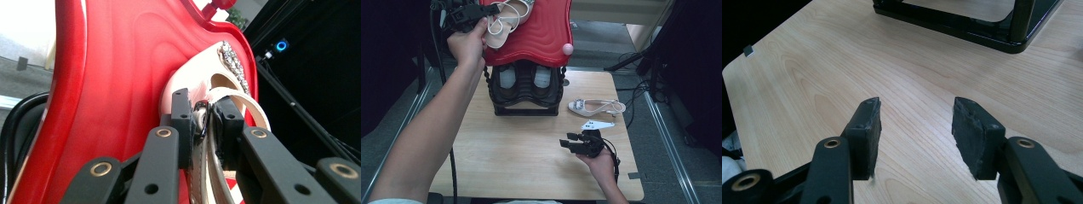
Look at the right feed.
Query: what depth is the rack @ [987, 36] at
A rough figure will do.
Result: I'd estimate 22 cm.
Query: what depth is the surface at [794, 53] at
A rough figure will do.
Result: I'd estimate 37 cm.
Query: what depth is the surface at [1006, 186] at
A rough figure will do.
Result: I'd estimate 7 cm.
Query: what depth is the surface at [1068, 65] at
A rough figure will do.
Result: I'd estimate 18 cm.
